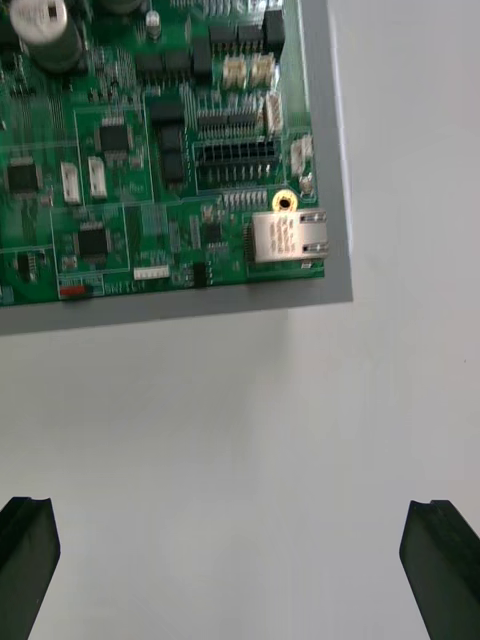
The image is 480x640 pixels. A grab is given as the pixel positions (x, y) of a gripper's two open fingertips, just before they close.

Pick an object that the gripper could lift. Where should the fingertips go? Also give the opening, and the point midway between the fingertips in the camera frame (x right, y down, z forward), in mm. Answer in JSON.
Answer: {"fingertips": [[281, 185], [286, 293]], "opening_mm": 39, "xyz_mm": [18, -29, 141]}

